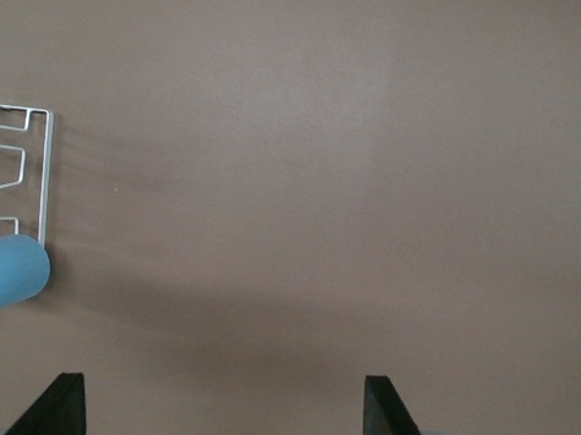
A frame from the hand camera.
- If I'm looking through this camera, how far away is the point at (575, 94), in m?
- 0.586 meters.
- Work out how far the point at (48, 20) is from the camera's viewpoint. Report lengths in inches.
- 21.7 inches.
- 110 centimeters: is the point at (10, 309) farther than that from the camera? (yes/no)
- No.
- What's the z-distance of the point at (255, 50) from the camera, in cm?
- 56.6 centimeters.
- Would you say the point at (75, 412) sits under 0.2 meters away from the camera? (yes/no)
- Yes.
